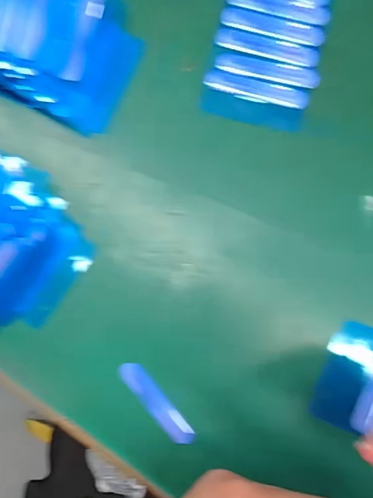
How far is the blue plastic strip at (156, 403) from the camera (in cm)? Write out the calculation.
Edge pixels: (123, 363), (189, 444)
Real size ≈ 5.6 cm
Size in the image = √((189 - 123)² + (444 - 363)²) = 104 px
Focal length ≈ 400 px
Distance = focal length · real size / size in the image = 400 · 5.6 / 104 = 21.5 cm
